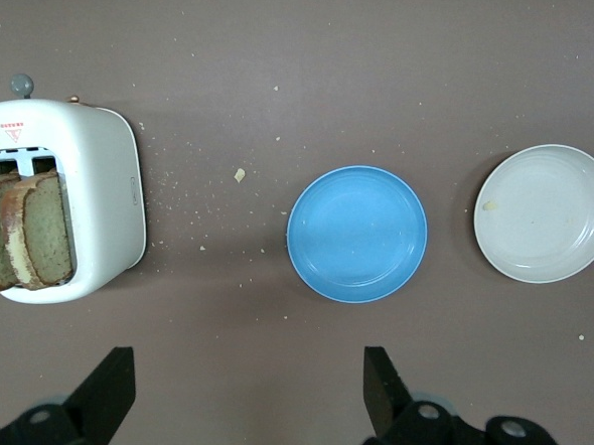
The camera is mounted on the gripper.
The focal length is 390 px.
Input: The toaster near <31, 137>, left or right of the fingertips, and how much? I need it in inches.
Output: left by 9.6
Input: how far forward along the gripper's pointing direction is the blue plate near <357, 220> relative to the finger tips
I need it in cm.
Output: 40.9
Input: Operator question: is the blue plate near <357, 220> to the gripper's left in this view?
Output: no
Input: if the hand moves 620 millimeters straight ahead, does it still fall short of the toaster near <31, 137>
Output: no
